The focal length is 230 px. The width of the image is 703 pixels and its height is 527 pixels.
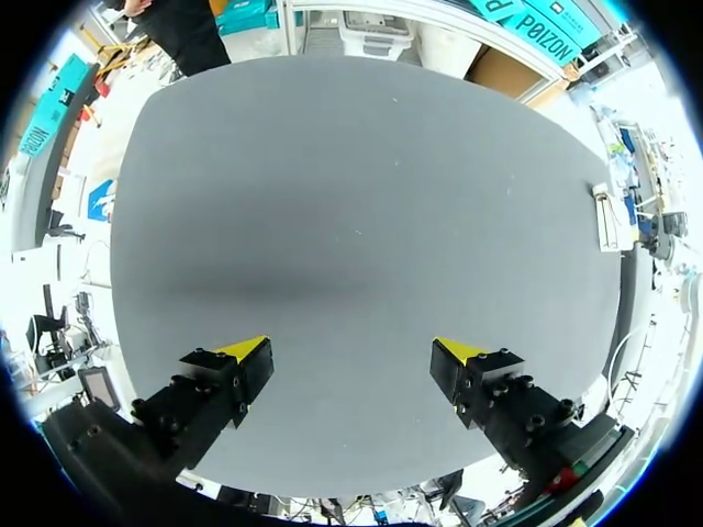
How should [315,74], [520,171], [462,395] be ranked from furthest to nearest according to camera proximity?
[520,171] → [315,74] → [462,395]

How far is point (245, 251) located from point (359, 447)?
293 millimetres

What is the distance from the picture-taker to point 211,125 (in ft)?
0.74

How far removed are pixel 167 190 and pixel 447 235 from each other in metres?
0.35

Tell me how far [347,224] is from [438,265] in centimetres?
11.3

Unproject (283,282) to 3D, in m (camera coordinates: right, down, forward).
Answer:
(-0.070, 0.022, 0.236)

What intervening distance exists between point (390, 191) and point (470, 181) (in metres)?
0.11

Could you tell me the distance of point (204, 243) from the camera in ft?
0.74

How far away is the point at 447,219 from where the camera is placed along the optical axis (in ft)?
0.84

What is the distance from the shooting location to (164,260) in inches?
8.60

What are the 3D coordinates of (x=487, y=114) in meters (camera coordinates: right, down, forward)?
(0.216, -0.233, 0.267)

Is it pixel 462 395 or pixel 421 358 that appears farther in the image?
pixel 421 358

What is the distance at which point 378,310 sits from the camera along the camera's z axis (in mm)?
246

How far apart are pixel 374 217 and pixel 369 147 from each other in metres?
0.09

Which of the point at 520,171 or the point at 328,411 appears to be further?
the point at 520,171

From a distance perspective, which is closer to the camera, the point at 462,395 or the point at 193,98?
the point at 462,395

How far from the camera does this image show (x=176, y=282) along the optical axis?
0.724 feet

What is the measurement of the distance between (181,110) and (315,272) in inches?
12.51

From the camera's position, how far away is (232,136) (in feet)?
0.75

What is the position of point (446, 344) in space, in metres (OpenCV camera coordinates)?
(0.045, 0.039, 0.099)

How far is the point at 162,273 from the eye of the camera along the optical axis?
0.22 metres

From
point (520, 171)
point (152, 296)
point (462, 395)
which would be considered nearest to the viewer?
point (462, 395)

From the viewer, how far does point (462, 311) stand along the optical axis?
25.7 centimetres
